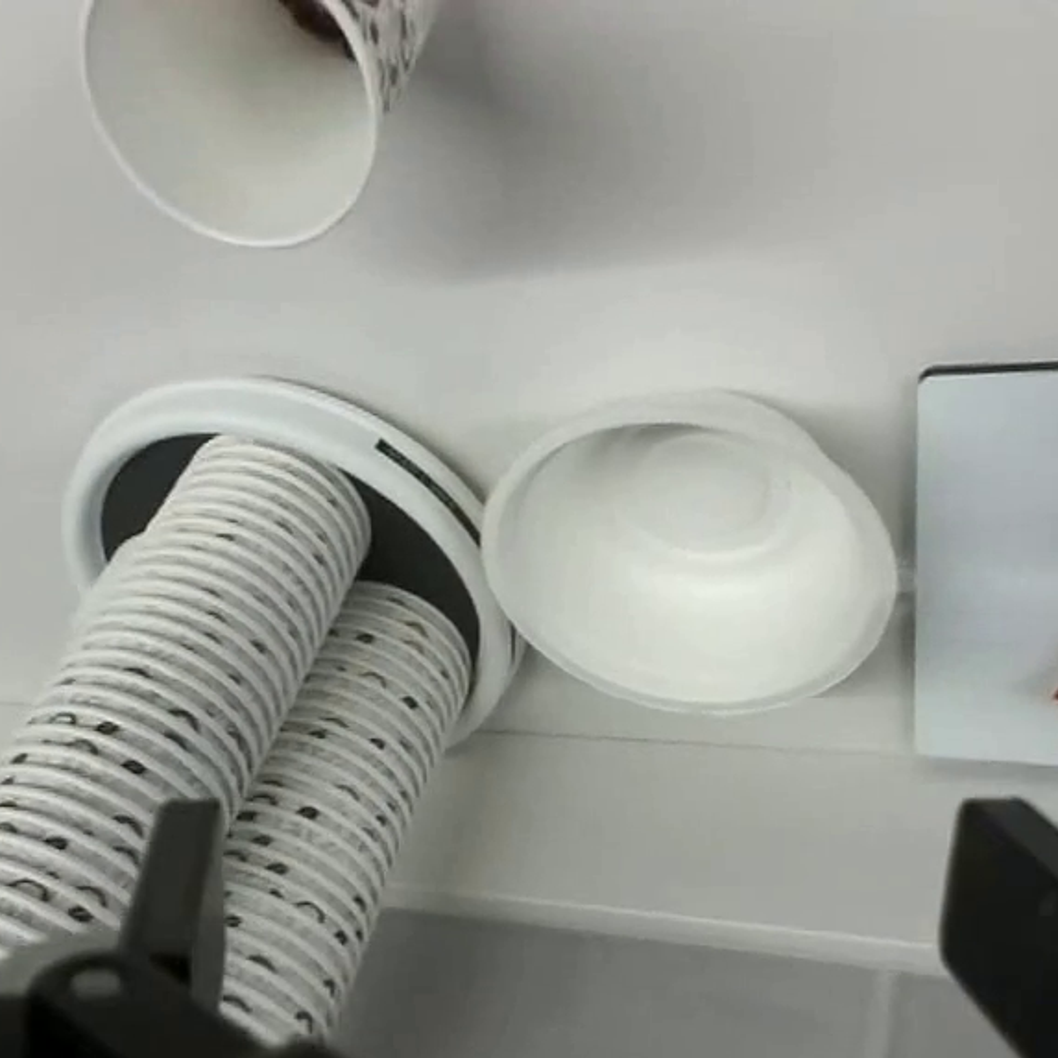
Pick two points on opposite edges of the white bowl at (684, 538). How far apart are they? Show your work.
True size ~ 15.1 cm
Edges: (489, 577), (886, 538)
Size in the image = sqrt((886 - 489)**2 + (577 - 538)**2) = 399 px
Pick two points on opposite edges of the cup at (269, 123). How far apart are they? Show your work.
True size ~ 7.9 cm
Edges: (96, 123), (383, 123)
Size in the image = 383 - 96 = 287 px
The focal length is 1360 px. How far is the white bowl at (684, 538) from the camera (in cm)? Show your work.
Distance from the camera = focal length * true size / size in the image = 1360 * 15.1 / 399 = 51.5 cm
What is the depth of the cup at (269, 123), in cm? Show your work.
Distance from the camera = focal length * true size / size in the image = 1360 * 7.9 / 287 = 37.4 cm
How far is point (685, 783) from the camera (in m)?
0.66
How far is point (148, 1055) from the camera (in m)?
0.10
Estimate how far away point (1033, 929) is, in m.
0.14
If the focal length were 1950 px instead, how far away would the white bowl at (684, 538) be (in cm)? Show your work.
Distance from the camera = focal length * true size / size in the image = 1950 * 15.1 / 399 = 73.8 cm
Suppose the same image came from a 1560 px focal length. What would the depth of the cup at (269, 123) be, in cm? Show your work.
Distance from the camera = focal length * true size / size in the image = 1560 * 7.9 / 287 = 42.9 cm
